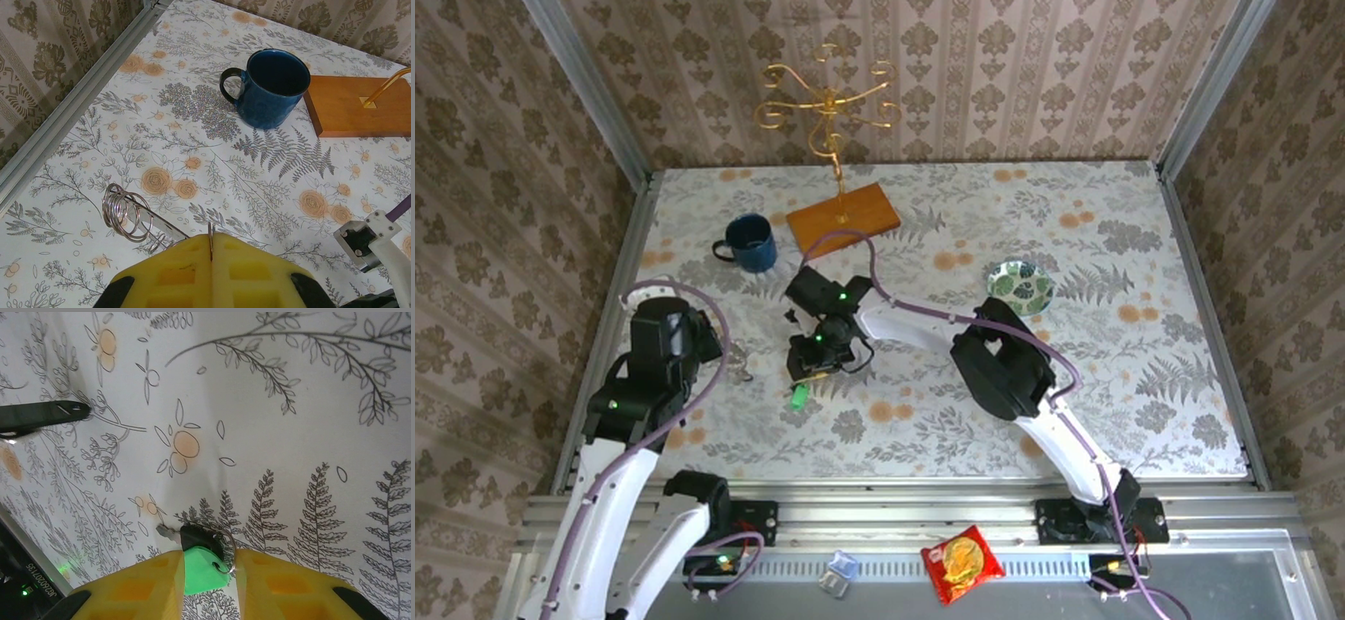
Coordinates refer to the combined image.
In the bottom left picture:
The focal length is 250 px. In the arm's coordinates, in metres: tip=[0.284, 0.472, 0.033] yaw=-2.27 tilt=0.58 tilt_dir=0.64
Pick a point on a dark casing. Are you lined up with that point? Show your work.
Dark casing: pixel (19, 576)
Spot straight below the gripper: (231, 539)
Offset right in the image ≈ -0.224 m
Offset up in the image ≈ -0.114 m
Image right, in the arm's axes = (cos(yaw), sin(yaw)) = (cos(-2.27), sin(-2.27)) = (-0.644, -0.765)
Image up, in the arm's axes = (-sin(yaw), cos(yaw)) = (0.765, -0.644)
Move = offset right × image right + offset up × image up = -0.224 × (-0.644, -0.765) + (-0.114) × (0.765, -0.644) = (0.057, 0.245) m
New position = tip + move = (0.284, 0.472) + (0.057, 0.245) = (0.341, 0.717) m
Distance to move = √(0.057² + 0.245²) = 0.252 m
Lined up (within 0.02 m)? 0.252 ≥ 0.02, so no
